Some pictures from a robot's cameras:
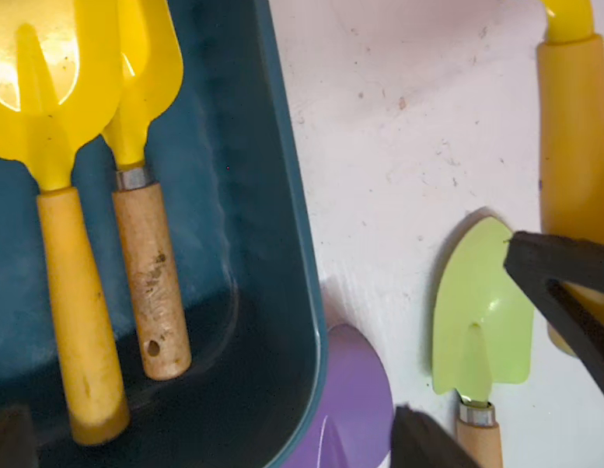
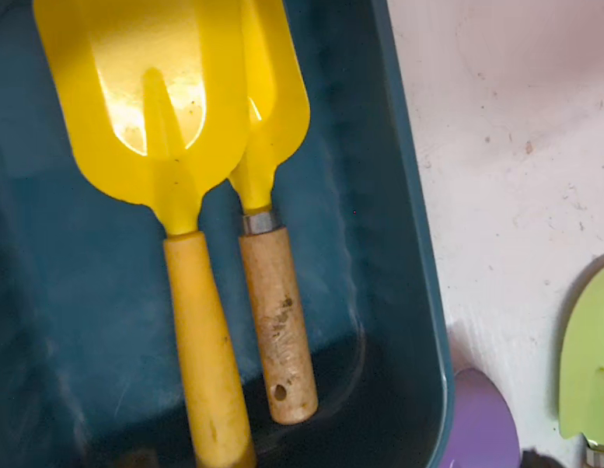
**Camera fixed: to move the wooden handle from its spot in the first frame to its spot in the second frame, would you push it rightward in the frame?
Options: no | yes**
yes

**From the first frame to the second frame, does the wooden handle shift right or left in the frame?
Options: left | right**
right

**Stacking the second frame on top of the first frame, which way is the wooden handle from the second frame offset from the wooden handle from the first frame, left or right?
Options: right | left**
right

